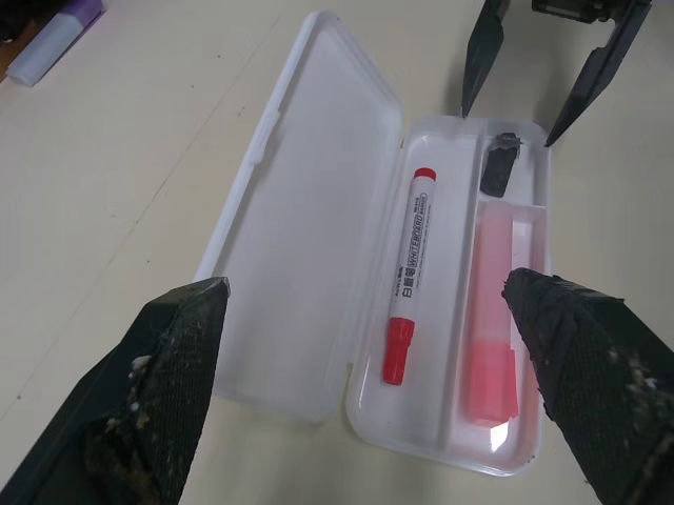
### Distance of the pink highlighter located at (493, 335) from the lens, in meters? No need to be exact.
0.20 m

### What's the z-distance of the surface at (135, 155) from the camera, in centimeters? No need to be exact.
31 cm

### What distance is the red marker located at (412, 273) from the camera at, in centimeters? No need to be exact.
22 cm

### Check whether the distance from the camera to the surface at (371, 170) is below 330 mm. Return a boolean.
true

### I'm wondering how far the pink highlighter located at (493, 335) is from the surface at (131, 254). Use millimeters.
226 mm

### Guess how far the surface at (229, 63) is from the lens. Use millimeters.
340 mm

